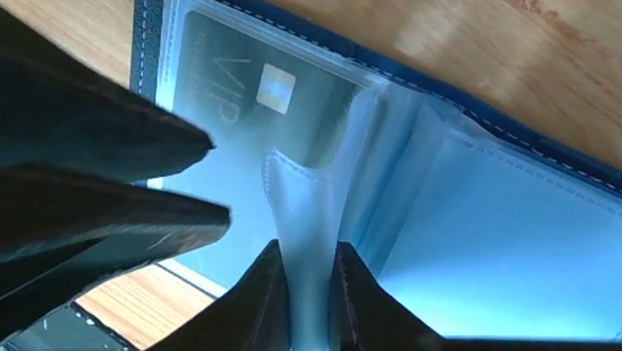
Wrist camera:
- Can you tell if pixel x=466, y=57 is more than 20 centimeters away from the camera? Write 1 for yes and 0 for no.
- 0
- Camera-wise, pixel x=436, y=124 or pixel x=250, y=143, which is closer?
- The nearer one is pixel x=436, y=124.
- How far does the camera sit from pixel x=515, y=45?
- Depth: 11.4 centimeters.
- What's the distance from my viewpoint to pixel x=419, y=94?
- Maybe 12.5 centimeters.
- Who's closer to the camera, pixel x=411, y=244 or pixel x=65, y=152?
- pixel x=65, y=152
